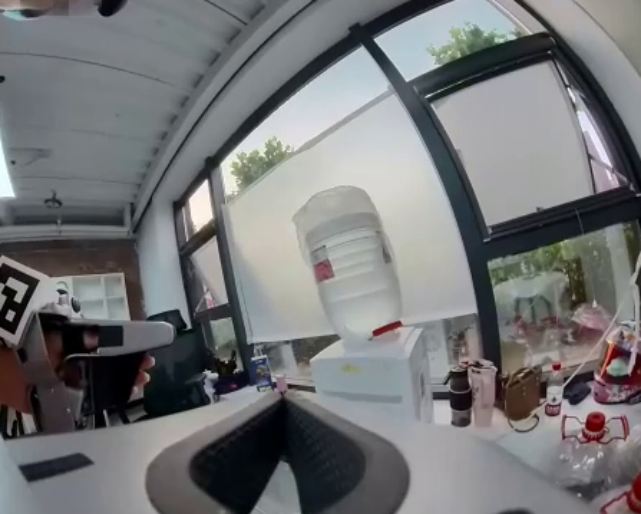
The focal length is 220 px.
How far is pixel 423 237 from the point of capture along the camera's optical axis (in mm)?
1032

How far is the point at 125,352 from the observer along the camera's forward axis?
13.3cm

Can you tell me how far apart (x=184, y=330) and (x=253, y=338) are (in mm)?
573

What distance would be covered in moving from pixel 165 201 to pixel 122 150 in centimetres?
81.9

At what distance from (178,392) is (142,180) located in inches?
97.83

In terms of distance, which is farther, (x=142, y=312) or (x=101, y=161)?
(x=142, y=312)

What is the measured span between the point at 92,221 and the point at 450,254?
3893 millimetres

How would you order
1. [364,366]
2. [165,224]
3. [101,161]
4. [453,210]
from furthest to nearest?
1. [165,224]
2. [101,161]
3. [453,210]
4. [364,366]

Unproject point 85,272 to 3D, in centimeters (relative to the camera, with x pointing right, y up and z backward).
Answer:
(-312.1, -10.1, -189.9)

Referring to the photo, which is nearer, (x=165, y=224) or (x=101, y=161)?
(x=101, y=161)

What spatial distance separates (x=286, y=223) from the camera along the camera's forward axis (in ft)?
4.869

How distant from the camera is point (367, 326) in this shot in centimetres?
57.9

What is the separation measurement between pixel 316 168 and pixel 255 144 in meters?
0.692

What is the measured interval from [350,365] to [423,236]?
0.753m

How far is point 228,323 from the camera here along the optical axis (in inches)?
74.83

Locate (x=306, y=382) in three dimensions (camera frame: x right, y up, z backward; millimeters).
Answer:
(-78, -864, -1348)

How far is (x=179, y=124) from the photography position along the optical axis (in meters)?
1.516

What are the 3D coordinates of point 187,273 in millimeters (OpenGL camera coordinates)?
(-1541, -165, -2217)

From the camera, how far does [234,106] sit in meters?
1.470

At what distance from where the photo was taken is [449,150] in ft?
2.927

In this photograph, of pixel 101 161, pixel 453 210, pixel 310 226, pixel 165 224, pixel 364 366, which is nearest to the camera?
pixel 364 366

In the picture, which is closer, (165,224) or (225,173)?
(225,173)

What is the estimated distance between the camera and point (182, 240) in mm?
2267
